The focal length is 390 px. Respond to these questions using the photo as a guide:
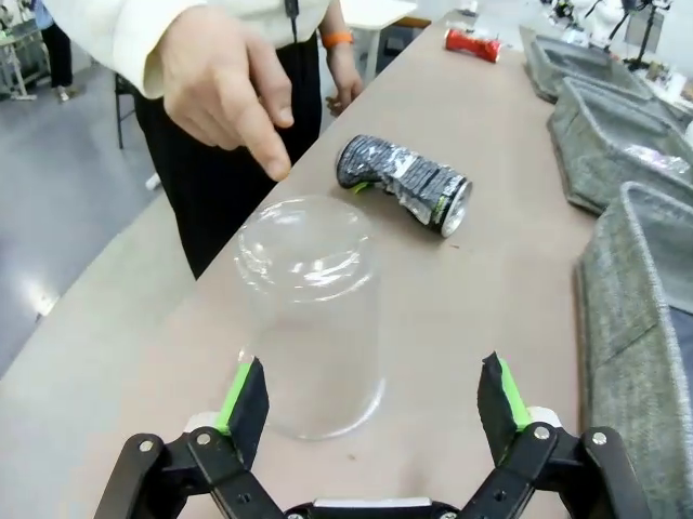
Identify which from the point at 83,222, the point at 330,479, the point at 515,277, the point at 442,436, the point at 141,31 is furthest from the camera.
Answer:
the point at 83,222

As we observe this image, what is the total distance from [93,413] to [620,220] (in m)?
1.339

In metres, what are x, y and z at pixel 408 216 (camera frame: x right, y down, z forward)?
(0.050, -0.042, 0.337)

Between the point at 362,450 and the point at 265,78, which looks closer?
the point at 362,450

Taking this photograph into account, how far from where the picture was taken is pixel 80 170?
180.6 centimetres

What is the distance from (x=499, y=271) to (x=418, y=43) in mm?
685

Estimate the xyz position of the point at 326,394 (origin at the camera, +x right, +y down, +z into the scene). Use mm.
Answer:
(-14, 75, 220)

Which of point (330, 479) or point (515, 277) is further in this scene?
point (515, 277)

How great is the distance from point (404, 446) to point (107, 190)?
200.8 cm

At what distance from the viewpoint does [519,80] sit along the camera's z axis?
671mm

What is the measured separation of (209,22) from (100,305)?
136.6cm

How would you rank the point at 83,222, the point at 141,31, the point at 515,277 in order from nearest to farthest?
1. the point at 141,31
2. the point at 515,277
3. the point at 83,222

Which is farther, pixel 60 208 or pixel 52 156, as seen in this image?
pixel 52 156

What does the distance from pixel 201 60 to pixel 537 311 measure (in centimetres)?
29.5

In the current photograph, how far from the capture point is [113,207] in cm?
161.2

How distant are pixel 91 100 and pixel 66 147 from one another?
2.650ft

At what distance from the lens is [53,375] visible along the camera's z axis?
1.031 metres

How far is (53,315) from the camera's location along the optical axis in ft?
3.916

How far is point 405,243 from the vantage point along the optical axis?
0.313 meters

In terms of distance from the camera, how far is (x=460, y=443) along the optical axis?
20.3cm

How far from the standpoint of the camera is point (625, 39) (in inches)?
64.53

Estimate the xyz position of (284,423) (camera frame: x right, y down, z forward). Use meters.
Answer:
(-0.037, 0.088, 0.205)

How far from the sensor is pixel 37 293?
1.234m
